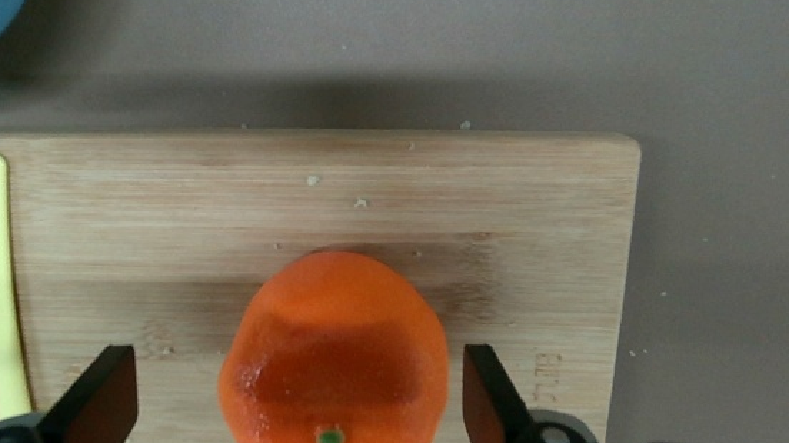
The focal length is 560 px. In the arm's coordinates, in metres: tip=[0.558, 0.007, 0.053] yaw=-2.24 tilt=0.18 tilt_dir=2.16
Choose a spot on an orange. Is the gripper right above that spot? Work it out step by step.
Orange: pixel (333, 383)
Where the gripper would land: (301, 356)
Gap right in the picture: about 0.010 m
Gap up in the picture: about -0.003 m
Picture right, in the arm's axes = (cos(yaw), sin(yaw)) = (cos(-2.24), sin(-2.24)) = (-0.620, -0.784)
Picture up, in the arm's axes = (-sin(yaw), cos(yaw)) = (0.784, -0.620)
Move = gap right * picture right + gap up * picture up = 0.010 * (-0.620, -0.784) + (-0.003) * (0.784, -0.620) = (-0.009, -0.006) m
Goal = tip + move = (0.558, 0.007) + (-0.009, -0.006) = (0.549, 0.001) m
Distance to move = sqrt((-0.009)^2 + (-0.006)^2) = 0.011 m
Lined up (within 0.02 m)? 0.011 < 0.02, so yes
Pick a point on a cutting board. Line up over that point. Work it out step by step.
Cutting board: pixel (149, 235)
Where the gripper would land: (301, 356)
Gap right in the picture: about -0.062 m
Gap up in the picture: about 0.019 m
Picture right, in the arm's axes = (cos(yaw), sin(yaw)) = (cos(-2.24), sin(-2.24)) = (-0.620, -0.784)
Picture up, in the arm's axes = (-sin(yaw), cos(yaw)) = (0.784, -0.620)
Move = gap right * picture right + gap up * picture up = -0.062 * (-0.620, -0.784) + 0.019 * (0.784, -0.620) = (0.053, 0.037) m
Goal = tip + move = (0.558, 0.007) + (0.053, 0.037) = (0.611, 0.044) m
Distance to move = sqrt(0.053^2 + 0.037^2) = 0.065 m
Lined up before the move (within 0.02 m)? 0.065 >= 0.02, so no
